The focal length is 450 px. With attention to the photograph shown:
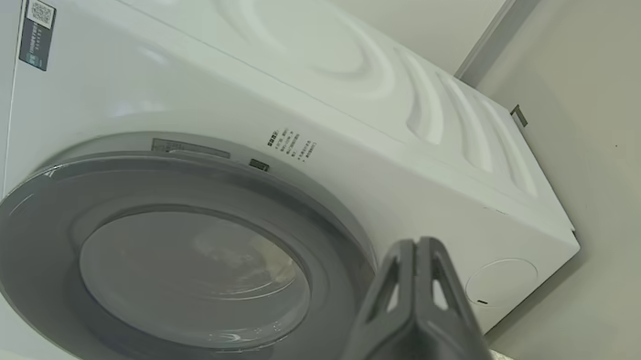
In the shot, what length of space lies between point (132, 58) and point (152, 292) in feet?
0.843

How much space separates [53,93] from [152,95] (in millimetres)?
76

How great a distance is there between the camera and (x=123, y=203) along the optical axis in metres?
0.443

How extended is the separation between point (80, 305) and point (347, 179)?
31.4 cm

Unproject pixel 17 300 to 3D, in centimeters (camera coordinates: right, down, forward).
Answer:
(-28.8, 11.7, 49.9)

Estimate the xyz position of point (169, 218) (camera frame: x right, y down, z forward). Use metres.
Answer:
(-0.138, 0.037, 0.465)

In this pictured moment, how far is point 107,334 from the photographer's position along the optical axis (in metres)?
0.543

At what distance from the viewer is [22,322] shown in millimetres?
537

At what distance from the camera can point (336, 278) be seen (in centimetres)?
47.4

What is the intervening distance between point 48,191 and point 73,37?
12.9 centimetres

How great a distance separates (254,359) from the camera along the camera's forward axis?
557 mm

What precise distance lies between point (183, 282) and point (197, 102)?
211 mm

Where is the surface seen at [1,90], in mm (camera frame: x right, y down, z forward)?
(-251, -71, 418)

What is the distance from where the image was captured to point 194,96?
0.410 metres

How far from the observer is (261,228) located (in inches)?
17.79

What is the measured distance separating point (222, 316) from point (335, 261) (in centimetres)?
16.8

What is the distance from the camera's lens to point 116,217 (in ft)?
1.506

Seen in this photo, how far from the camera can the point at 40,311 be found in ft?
1.681
